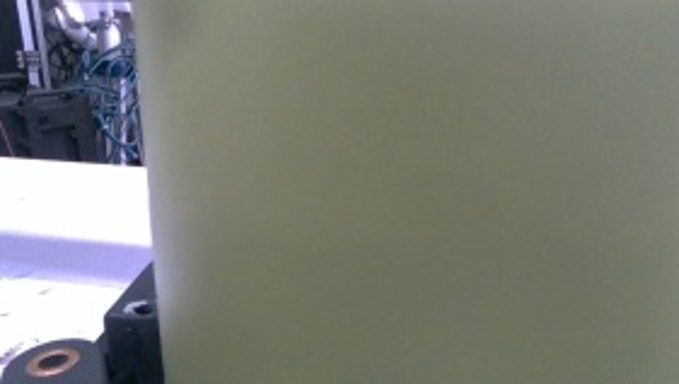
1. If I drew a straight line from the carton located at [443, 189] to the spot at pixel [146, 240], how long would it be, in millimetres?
285
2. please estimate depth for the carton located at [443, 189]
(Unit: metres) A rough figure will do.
0.05
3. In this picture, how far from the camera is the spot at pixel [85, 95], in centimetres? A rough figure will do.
203
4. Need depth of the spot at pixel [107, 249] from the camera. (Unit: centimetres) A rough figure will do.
29
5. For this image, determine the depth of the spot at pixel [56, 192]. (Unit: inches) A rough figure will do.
16
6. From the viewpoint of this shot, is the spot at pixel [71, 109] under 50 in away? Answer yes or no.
No.
